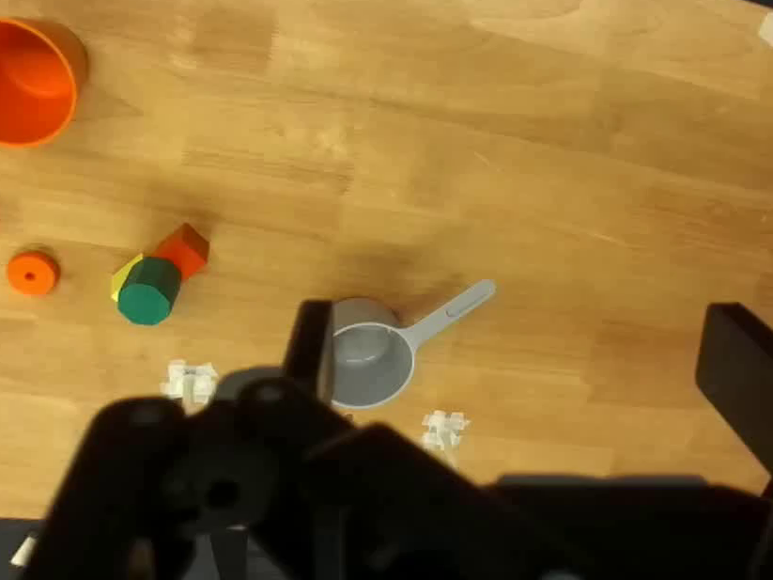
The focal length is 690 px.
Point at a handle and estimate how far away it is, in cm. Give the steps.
Pixel: (478, 294)
Endpoints: (406, 341), (492, 281)
Size in pixels = √((492 − 406)² + (341 − 281)²) = 105 px
Real size ≈ 8.6 cm
Depth = focal length × real size / size in pixels = 690 × 8.6 / 105 = 56.5 cm
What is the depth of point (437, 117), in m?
0.56
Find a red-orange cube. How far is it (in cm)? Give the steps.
Pixel: (185, 247)
Endpoints: (166, 236), (202, 268)
Size in pixels = √((202 − 166)² + (268 − 236)²) = 48 px
Real size ≈ 3.8 cm
Depth = focal length × real size / size in pixels = 690 × 3.8 / 48 = 54.6 cm
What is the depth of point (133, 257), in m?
0.56
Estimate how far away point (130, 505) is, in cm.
8.8
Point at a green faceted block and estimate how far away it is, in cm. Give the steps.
Pixel: (147, 294)
Endpoints: (134, 322), (166, 259)
Size in pixels = √((166 − 134)² + (322 − 259)²) = 71 px
Real size ≈ 5.2 cm
Depth = focal length × real size / size in pixels = 690 × 5.2 / 71 = 50.5 cm
